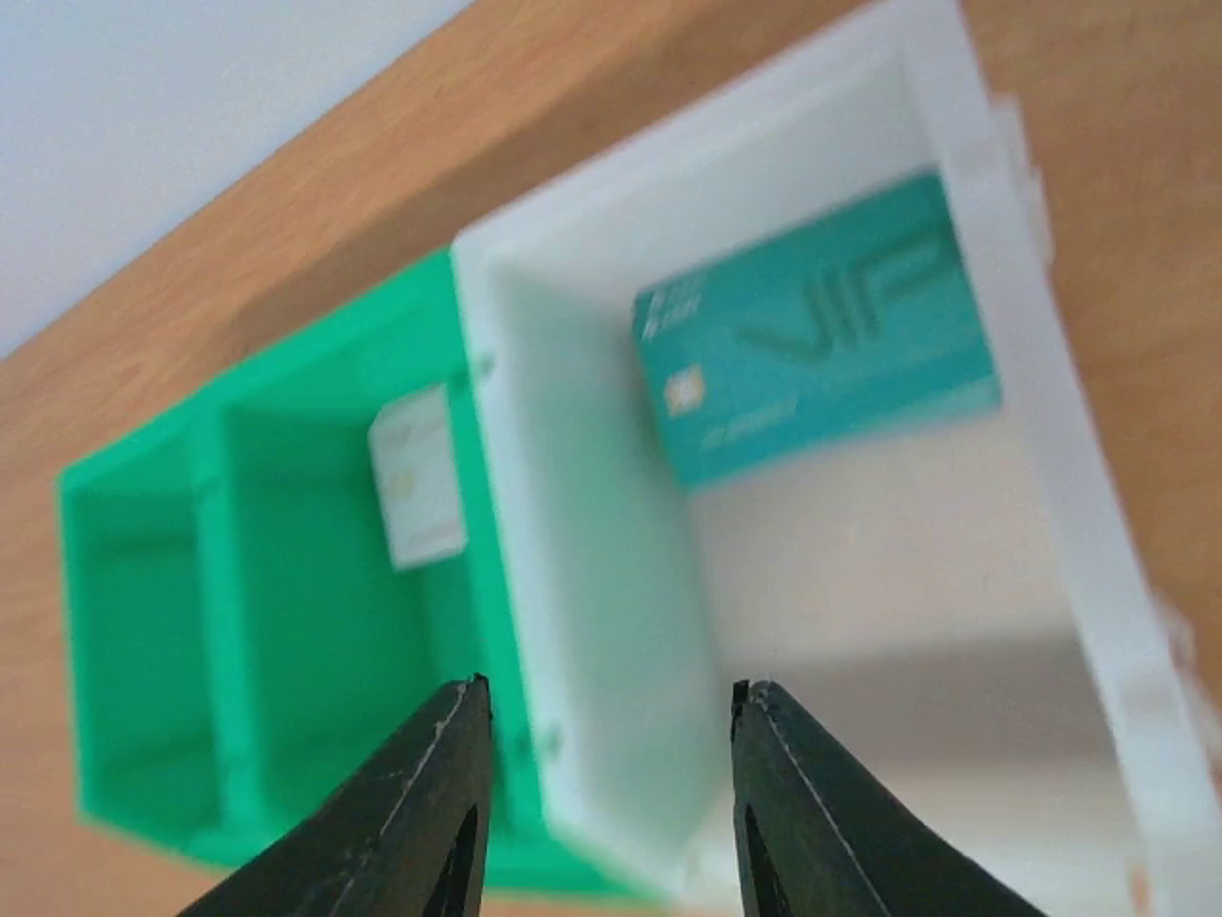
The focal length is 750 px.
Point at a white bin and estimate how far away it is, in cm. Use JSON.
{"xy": [936, 581], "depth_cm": 19.4}
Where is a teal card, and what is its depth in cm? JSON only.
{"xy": [837, 329], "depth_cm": 18.6}
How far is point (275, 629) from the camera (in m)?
0.242
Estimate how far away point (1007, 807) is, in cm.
17.9
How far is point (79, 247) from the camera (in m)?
0.435
